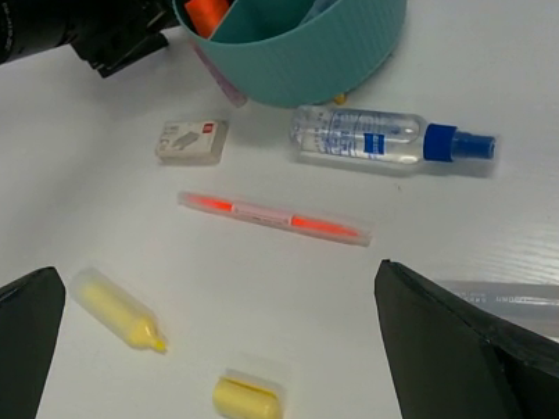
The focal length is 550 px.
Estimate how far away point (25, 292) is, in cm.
12.4
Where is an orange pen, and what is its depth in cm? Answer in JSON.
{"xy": [307, 224], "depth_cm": 36.5}
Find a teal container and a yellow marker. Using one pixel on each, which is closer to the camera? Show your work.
Teal container: at (353, 35), depth ≈ 33.4 cm
Yellow marker: at (97, 293), depth ≈ 41.1 cm
Depths: 33.4 < 41.1
Closer to the camera: teal container
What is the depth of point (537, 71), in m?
0.340
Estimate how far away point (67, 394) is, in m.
0.399
